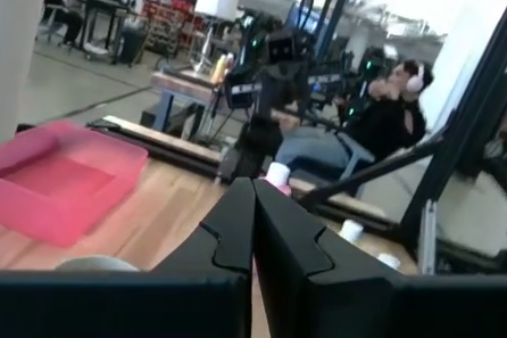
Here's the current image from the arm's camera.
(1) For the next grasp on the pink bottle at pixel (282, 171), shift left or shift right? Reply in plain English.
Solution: Looks like right.
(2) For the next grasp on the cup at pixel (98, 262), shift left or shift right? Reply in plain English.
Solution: Looks like left.
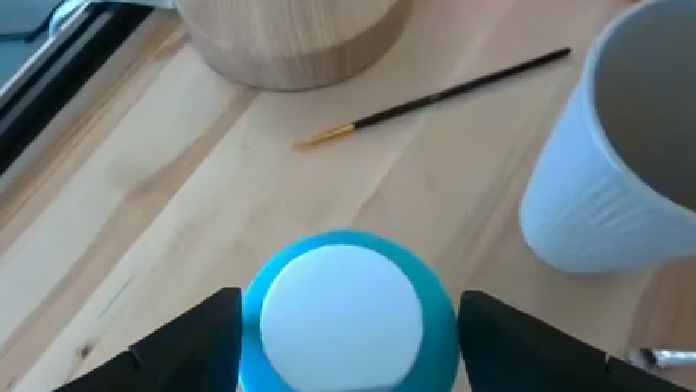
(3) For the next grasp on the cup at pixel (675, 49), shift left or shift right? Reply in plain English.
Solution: Looks like right.
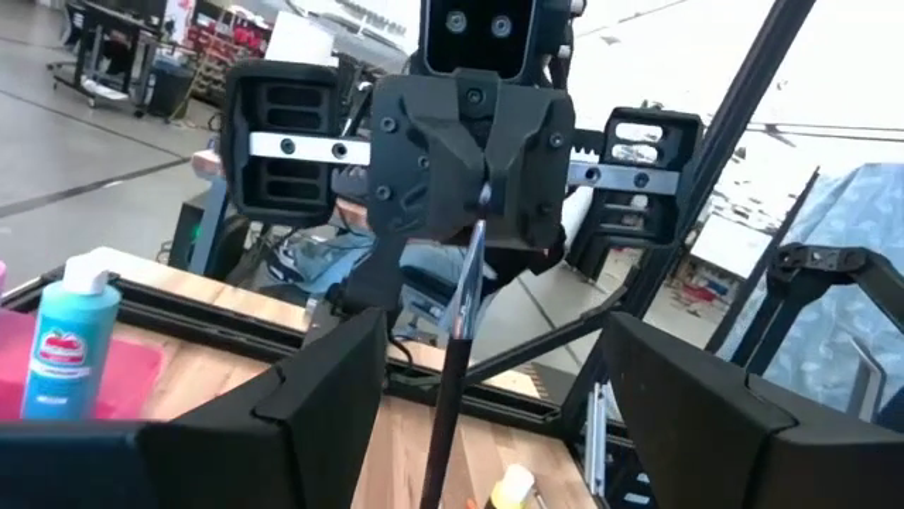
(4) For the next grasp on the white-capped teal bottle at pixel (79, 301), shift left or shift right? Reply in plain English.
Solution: Looks like left.
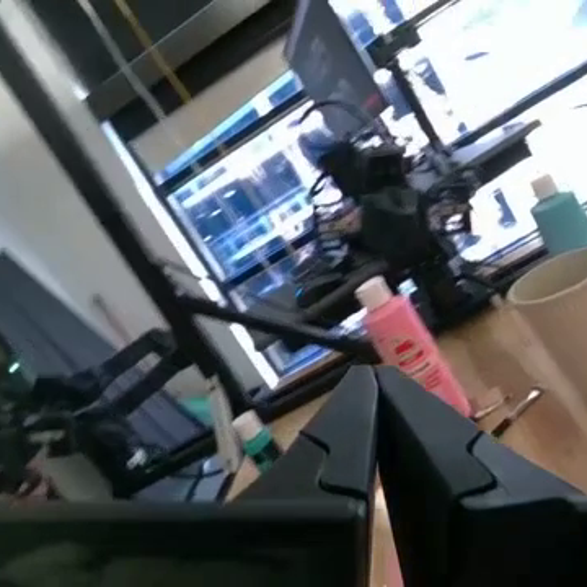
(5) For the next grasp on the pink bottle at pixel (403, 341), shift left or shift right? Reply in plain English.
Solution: Looks like right.
